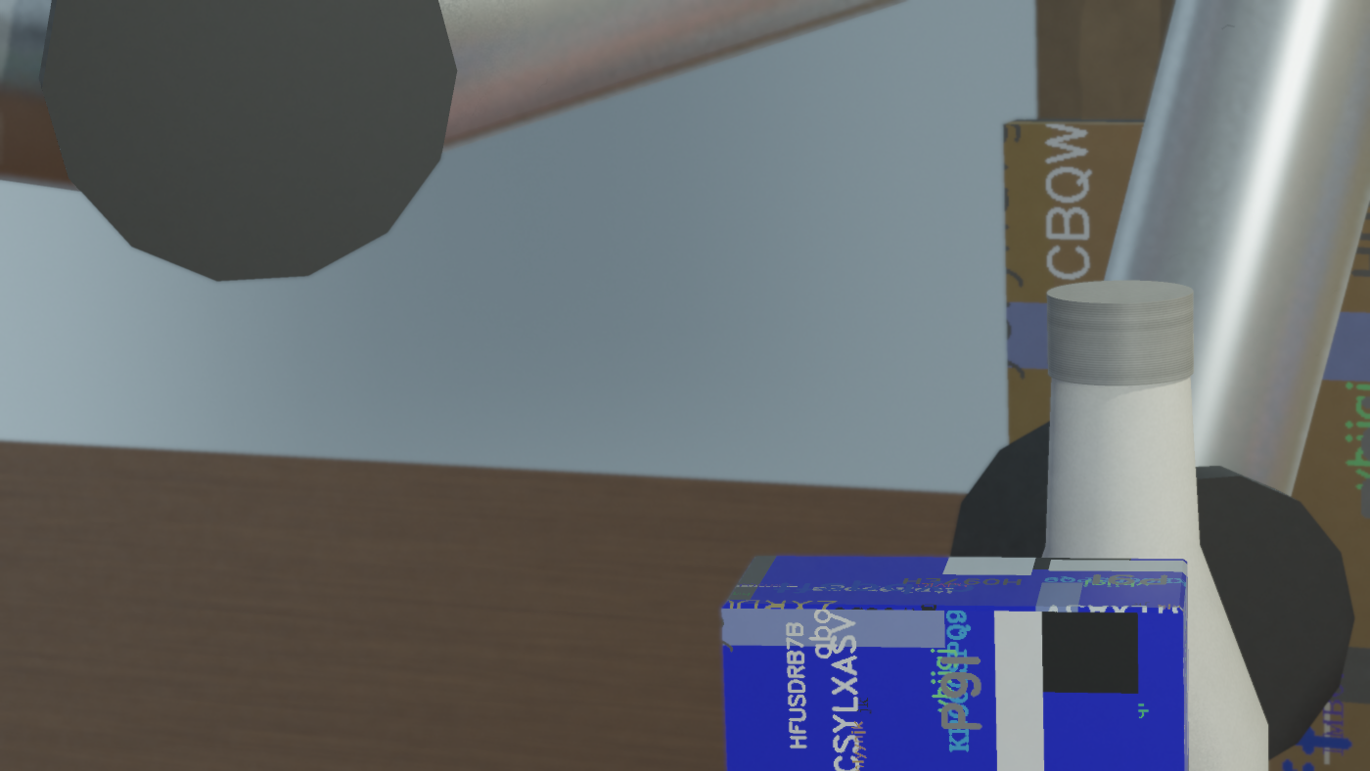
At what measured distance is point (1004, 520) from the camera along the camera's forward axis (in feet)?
2.797

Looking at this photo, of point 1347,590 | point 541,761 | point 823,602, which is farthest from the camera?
point 541,761

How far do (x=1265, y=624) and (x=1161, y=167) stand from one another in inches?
4.81

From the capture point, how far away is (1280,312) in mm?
814

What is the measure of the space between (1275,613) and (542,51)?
0.865 feet

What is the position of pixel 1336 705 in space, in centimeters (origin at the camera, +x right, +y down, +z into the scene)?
(25.8, 12.7, 124.4)

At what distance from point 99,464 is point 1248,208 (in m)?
5.446

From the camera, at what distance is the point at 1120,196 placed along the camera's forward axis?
1241 mm

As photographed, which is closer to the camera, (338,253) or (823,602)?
(823,602)

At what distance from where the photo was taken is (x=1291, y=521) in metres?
0.810

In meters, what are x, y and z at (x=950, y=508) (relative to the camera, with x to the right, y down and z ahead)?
(0.462, 0.214, 5.460)

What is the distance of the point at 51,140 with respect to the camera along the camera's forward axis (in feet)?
2.148

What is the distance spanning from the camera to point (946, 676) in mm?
590

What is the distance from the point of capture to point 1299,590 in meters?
0.814

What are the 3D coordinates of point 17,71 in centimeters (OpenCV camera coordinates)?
(-13.8, -6.5, 64.7)

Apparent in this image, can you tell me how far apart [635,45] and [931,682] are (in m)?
0.176

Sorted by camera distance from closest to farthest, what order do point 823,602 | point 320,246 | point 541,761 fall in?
point 823,602 → point 320,246 → point 541,761

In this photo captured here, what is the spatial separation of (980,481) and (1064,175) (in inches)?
15.28

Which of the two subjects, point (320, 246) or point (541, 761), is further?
point (541, 761)

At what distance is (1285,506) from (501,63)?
258mm

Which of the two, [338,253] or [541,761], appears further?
[541,761]

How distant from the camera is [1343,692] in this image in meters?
1.242

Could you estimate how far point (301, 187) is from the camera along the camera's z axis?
2.084ft
